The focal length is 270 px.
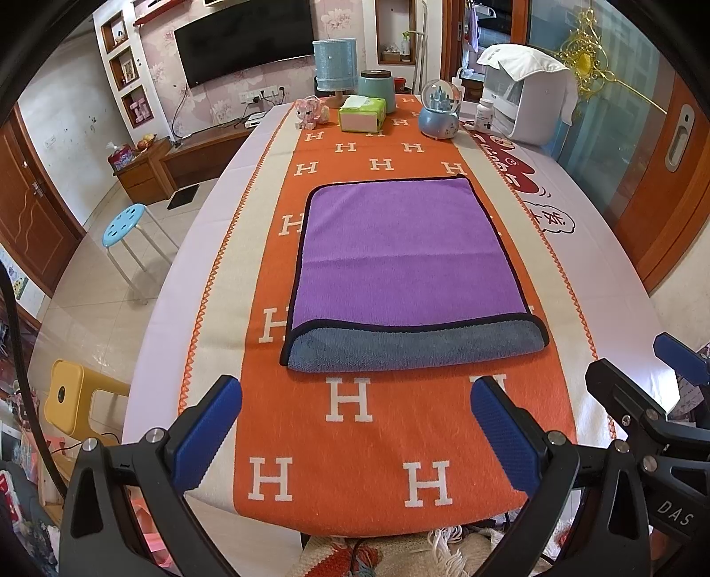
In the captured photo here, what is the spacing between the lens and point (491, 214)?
0.399 m

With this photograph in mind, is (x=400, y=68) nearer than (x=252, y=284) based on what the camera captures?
No

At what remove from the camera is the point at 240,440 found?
9.31 inches

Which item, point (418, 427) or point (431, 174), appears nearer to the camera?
point (418, 427)

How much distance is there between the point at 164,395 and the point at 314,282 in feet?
0.792

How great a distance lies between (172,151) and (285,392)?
2480 mm

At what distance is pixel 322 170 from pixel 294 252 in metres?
0.224

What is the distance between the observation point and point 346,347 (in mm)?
271

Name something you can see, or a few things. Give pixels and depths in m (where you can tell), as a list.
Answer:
- pink toy (310,111): 0.589 m
- teal jar (376,88): 0.586 m
- tissue box (361,113): 0.545 m
- orange runner (350,448): 0.232 m
- snow globe (439,111): 0.503 m
- blue lamp (335,64)

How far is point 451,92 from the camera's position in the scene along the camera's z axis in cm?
46.8

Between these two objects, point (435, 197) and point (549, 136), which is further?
point (549, 136)

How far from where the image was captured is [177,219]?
169.4cm

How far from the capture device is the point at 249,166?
0.534 meters

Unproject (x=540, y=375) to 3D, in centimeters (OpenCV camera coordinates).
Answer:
(21.5, 8.6, 25.2)

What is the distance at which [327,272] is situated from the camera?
13.46 inches

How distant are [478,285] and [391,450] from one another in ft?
0.722

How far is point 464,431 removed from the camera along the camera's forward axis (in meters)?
0.231

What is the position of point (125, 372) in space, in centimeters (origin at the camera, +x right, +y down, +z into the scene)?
(-126.1, 39.4, 108.1)
